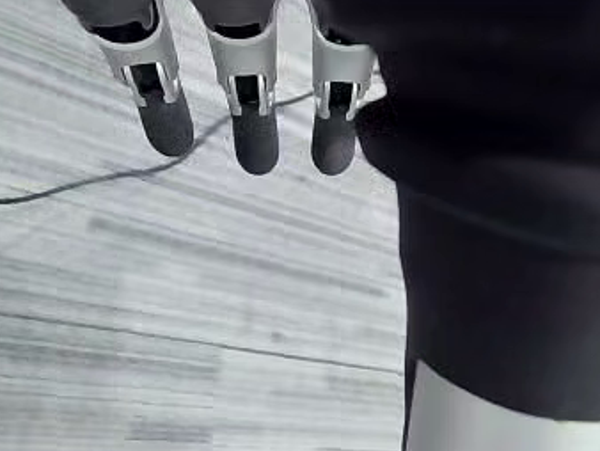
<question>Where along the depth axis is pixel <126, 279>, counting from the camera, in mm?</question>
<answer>Roughly 649 millimeters</answer>
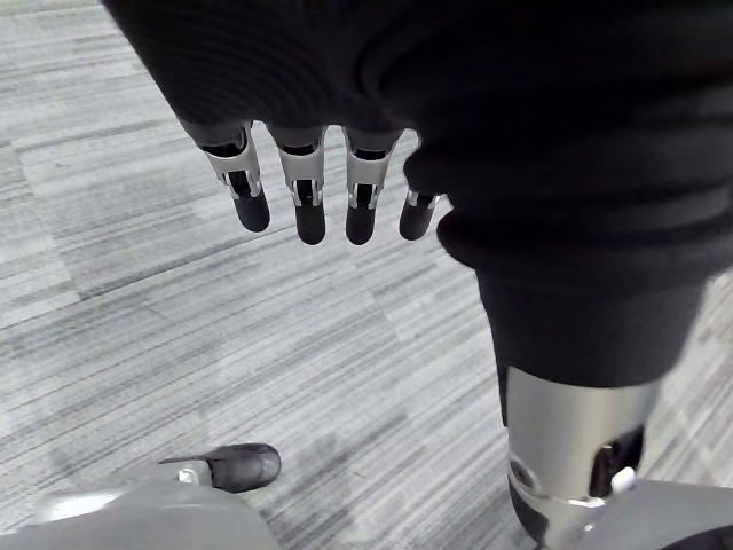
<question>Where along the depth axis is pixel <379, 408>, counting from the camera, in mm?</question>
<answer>Roughly 662 millimeters</answer>
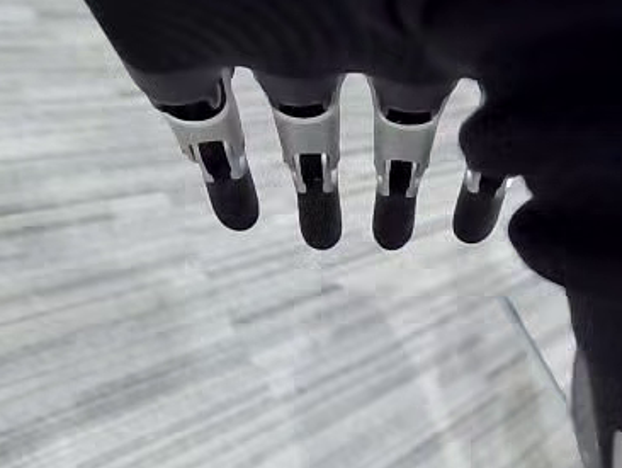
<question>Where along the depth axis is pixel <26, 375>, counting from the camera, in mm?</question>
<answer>Roughly 586 millimeters</answer>
